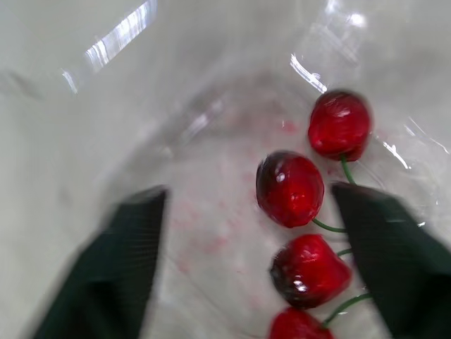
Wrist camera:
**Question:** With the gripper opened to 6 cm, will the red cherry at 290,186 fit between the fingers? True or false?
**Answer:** true

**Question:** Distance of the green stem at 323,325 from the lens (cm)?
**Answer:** 11.6 cm

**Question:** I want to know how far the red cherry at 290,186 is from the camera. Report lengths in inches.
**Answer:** 4.3 in

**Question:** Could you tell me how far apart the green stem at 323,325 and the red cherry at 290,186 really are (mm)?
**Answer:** 62 mm

